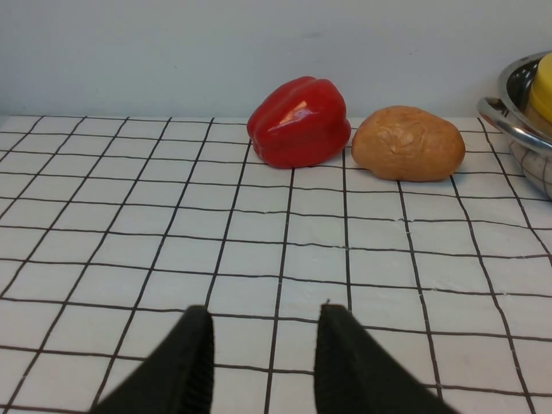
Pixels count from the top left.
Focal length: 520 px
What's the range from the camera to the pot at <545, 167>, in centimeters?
35.9 centimeters

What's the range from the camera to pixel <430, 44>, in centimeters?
48.9 centimeters

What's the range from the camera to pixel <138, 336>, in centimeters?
29.6 centimeters

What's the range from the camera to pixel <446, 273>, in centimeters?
33.1 centimeters

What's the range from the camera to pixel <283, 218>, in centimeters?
38.4 centimeters

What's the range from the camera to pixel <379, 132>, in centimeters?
39.8 centimeters

